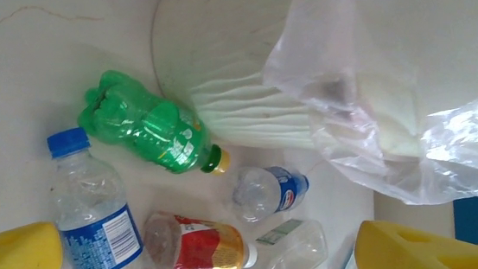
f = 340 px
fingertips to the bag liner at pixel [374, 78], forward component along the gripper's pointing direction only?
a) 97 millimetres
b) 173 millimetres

a

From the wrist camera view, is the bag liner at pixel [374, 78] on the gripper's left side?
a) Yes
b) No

b

